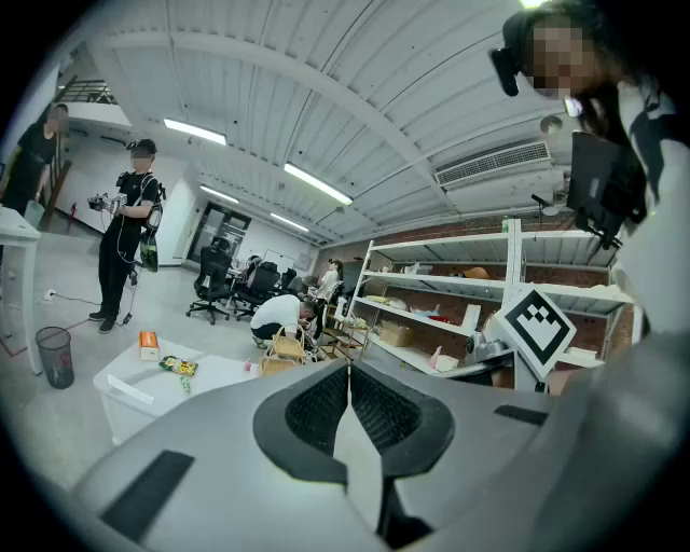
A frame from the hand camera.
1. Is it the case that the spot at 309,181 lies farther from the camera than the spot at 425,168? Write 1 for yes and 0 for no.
1
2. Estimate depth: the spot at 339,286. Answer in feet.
8.5 ft
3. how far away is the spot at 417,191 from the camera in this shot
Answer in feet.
7.6 ft
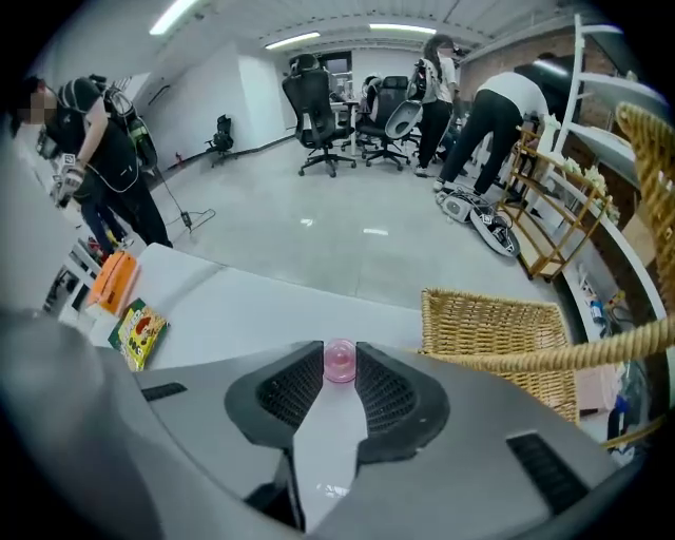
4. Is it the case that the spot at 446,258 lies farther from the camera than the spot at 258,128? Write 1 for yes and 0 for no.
0
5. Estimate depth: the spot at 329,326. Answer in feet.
0.6 ft
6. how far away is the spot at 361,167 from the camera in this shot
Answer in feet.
5.6 ft
